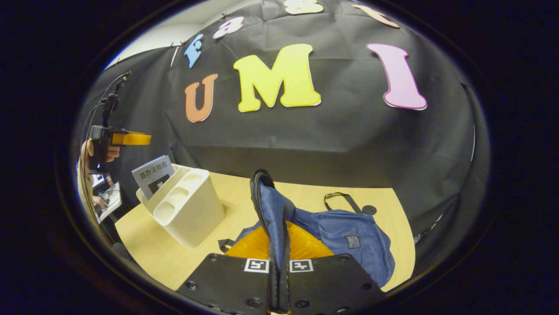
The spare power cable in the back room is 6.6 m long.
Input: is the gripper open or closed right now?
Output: It looks closed, or nearly so, on part of the blue fabric.
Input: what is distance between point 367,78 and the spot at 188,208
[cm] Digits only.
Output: 71.9
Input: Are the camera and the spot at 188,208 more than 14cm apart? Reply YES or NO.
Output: YES
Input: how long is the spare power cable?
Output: 6.6 m
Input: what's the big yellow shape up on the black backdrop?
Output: A letter M
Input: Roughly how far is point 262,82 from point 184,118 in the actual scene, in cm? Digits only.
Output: 57.8
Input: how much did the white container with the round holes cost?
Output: Can't tell from the photo
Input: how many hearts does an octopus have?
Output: An octopus has three hearts.
